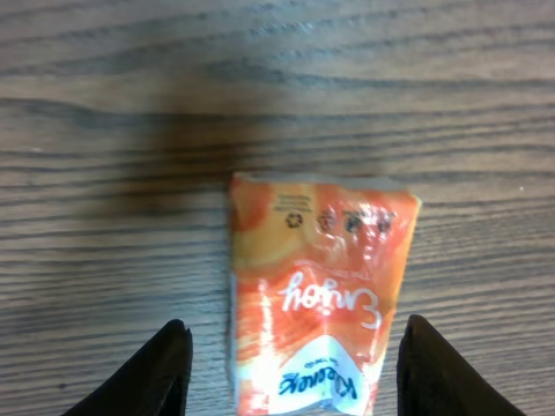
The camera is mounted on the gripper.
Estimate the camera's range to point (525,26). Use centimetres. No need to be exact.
Roughly 12 cm.
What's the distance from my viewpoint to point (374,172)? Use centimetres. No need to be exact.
Roughly 13 cm.
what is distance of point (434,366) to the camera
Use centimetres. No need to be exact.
Roughly 7 cm.
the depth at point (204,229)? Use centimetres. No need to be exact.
Roughly 13 cm.
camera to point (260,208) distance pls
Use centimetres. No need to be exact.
Roughly 10 cm.
